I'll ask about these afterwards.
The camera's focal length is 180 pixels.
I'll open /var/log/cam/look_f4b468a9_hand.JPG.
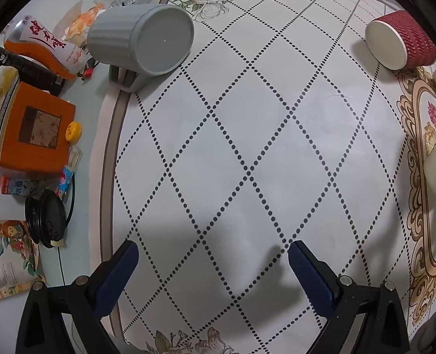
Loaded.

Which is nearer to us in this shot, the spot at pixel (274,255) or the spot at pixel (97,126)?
the spot at pixel (274,255)
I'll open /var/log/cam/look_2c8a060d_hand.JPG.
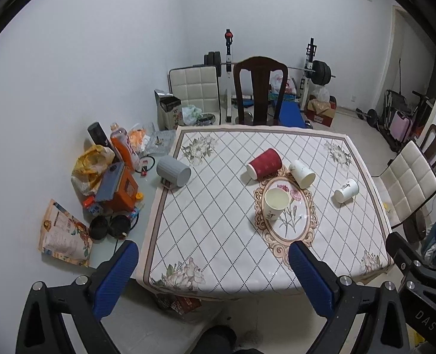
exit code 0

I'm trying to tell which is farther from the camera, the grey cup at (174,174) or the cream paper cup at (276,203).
the grey cup
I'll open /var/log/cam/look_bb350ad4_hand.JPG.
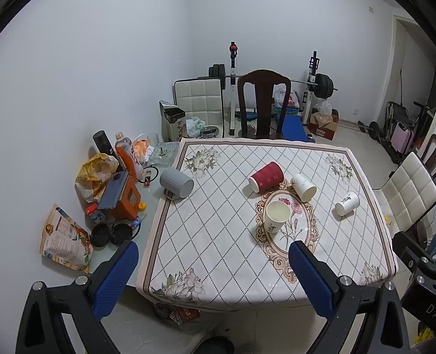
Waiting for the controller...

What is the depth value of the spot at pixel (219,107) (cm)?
147.5 cm
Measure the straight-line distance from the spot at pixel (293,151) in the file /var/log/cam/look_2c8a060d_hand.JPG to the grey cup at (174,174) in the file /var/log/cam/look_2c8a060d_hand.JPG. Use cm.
49.6 cm
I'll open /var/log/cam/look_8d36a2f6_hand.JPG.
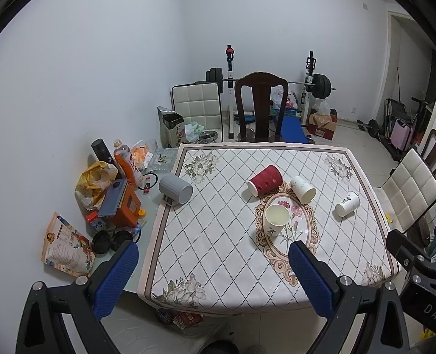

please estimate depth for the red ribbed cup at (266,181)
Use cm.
61.0 cm
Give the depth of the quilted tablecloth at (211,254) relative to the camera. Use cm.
50.5 cm
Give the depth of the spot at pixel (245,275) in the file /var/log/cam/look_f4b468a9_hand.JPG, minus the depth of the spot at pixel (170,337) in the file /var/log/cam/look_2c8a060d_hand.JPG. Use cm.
-30.3 cm
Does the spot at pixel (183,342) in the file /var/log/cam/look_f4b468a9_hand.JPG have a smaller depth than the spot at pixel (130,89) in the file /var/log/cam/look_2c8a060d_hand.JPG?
yes
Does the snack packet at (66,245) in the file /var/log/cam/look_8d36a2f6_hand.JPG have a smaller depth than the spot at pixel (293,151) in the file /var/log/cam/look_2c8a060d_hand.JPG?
yes
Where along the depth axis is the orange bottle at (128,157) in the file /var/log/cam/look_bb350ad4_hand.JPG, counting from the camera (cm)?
62.9 cm
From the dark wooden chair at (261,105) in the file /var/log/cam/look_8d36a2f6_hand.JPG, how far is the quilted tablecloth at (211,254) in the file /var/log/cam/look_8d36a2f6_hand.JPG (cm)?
118.4 cm
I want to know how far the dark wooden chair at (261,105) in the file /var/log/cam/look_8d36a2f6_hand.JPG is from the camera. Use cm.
131.4 cm
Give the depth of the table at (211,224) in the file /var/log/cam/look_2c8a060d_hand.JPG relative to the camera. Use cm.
54.2 cm
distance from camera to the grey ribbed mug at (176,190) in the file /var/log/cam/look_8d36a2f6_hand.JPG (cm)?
60.0 cm
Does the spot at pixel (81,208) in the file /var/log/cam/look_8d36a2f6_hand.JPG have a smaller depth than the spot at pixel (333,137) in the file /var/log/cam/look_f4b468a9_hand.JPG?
no
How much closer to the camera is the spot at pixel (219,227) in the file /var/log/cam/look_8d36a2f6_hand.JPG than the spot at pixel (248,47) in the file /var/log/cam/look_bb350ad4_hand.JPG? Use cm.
124.0 cm
